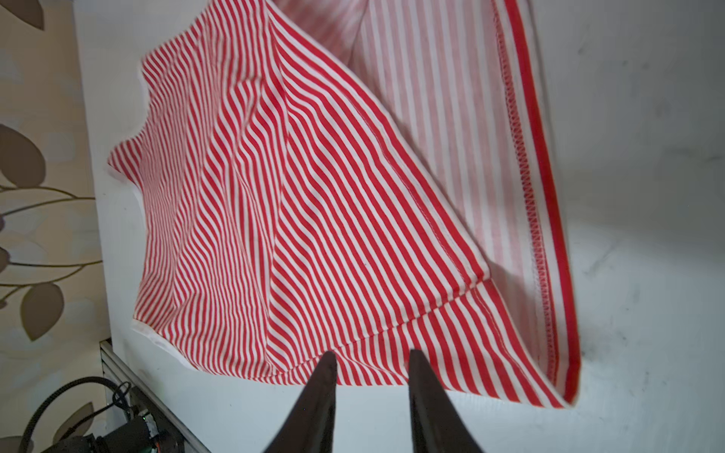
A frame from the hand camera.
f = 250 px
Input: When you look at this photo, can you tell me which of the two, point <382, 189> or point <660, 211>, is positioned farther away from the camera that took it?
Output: Point <382, 189>, I'd say.
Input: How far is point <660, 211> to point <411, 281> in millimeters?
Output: Straight line: 127mm.
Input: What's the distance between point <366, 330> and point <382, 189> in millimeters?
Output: Looks like 102mm.
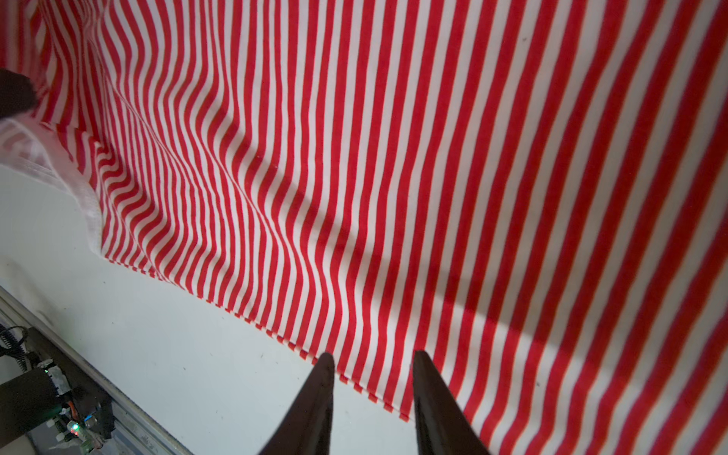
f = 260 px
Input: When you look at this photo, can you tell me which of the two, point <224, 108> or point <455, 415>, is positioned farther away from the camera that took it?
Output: Point <224, 108>, I'd say.
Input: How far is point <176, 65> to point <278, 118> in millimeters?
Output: Straight line: 80mm.
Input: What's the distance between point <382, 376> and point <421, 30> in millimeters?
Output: Looks like 157mm.
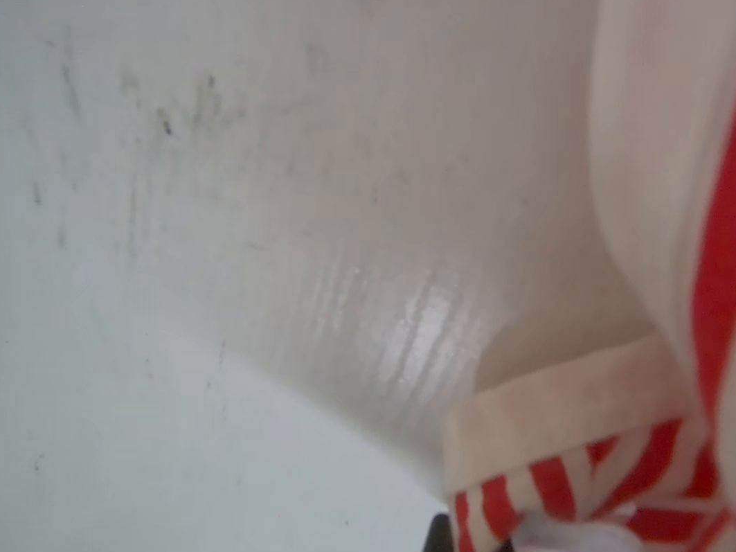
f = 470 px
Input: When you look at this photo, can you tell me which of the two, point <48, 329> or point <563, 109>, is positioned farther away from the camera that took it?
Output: Point <48, 329>, I'd say.
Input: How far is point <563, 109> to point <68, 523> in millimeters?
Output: Straight line: 190mm.
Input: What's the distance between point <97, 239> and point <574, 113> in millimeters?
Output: Looks like 110mm.
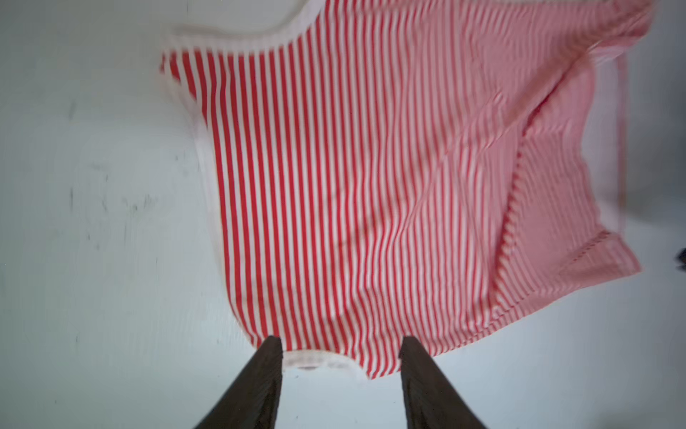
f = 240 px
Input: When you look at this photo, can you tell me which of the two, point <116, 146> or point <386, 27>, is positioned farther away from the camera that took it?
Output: Point <386, 27>, I'd say.
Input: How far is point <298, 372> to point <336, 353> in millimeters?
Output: Straight line: 44mm.
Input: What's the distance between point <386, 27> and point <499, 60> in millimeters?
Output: Looks like 148mm.
